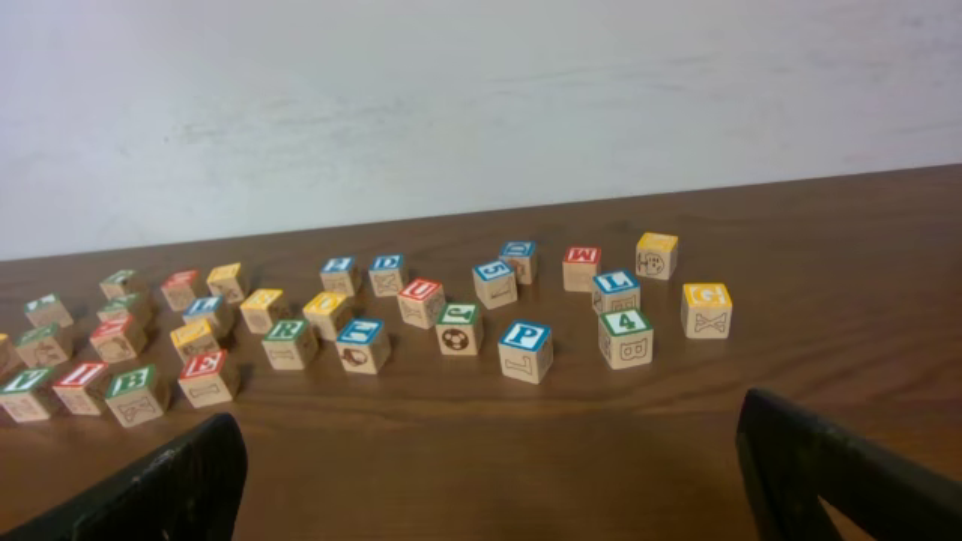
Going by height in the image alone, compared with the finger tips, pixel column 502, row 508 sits lower.
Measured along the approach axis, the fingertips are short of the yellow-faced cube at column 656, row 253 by 328 mm.
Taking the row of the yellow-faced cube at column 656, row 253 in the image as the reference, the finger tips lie below it.
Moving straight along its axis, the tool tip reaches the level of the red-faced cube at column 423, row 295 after 298 mm.
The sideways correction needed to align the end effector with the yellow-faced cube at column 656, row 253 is 157 mm right.
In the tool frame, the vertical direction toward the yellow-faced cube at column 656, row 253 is down.
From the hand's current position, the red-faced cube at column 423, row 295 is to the left.
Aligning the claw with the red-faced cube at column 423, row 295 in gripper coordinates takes 48 mm left and 123 mm down.
